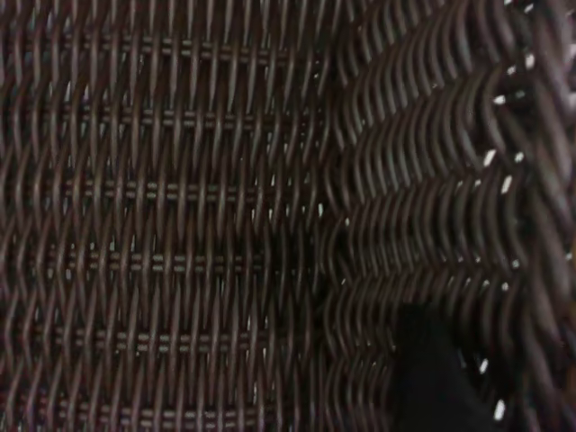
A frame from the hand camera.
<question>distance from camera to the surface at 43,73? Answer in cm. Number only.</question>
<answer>17.7</answer>
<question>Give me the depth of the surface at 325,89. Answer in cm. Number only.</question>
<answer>18.1</answer>
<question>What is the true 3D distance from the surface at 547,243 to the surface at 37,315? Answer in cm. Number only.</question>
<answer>14.9</answer>
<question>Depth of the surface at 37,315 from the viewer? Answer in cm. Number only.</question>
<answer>17.2</answer>
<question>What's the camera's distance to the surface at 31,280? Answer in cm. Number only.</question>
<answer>17.1</answer>
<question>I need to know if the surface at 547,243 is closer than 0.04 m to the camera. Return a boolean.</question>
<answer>false</answer>
